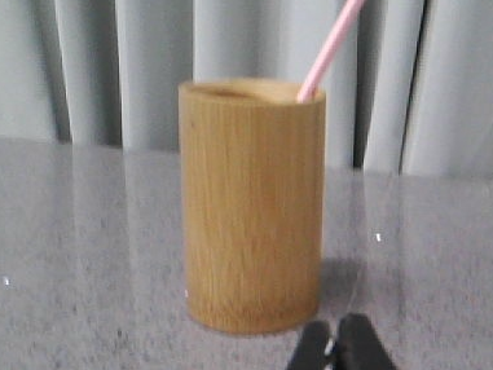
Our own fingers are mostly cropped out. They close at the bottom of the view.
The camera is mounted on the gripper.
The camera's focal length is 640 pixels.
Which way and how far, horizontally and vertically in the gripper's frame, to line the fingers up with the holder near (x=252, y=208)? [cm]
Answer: 4.5 left; 5.2 down
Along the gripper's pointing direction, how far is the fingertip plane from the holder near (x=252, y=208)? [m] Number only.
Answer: 0.205
